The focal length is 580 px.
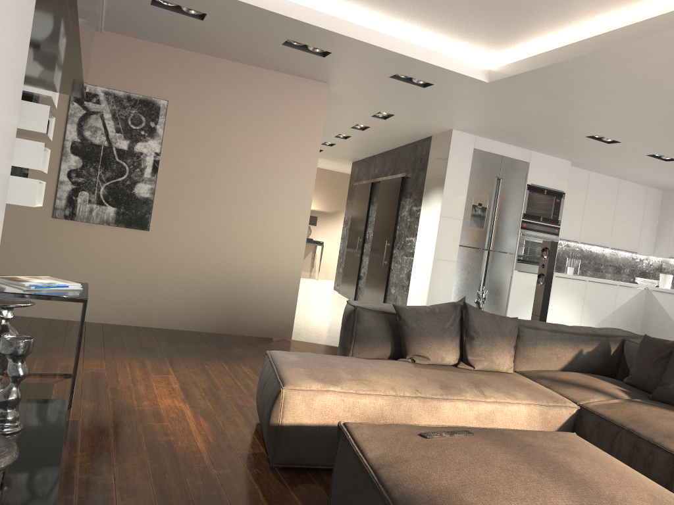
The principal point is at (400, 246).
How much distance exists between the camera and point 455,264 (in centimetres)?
696

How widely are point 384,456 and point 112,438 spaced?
1.50 m

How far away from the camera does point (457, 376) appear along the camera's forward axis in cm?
306

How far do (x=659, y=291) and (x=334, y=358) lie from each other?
666 cm

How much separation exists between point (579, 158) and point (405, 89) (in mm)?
3080

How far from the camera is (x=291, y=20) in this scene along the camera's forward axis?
158 inches

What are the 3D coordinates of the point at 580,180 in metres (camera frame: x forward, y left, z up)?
(8.14, -2.53, 0.93)

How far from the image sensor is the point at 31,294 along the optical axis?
2836mm

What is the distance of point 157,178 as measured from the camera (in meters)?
5.14

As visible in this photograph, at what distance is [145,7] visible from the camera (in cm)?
421

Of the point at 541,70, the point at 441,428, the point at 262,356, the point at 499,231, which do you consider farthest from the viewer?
the point at 499,231

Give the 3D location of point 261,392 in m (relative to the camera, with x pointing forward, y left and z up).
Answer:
(2.87, 0.69, -0.73)

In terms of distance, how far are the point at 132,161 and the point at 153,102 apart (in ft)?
1.81

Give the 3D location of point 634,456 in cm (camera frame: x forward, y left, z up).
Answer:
(258, -104, -94)

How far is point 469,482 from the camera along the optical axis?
5.46 feet

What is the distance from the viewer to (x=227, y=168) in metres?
5.33

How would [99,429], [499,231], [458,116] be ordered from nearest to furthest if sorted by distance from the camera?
[99,429] < [458,116] < [499,231]

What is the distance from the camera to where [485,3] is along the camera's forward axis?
3725mm

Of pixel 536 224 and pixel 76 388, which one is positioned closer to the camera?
pixel 76 388

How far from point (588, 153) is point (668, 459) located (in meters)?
5.16

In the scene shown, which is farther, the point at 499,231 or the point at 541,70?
the point at 499,231

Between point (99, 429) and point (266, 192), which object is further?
point (266, 192)

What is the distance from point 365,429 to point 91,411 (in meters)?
1.68
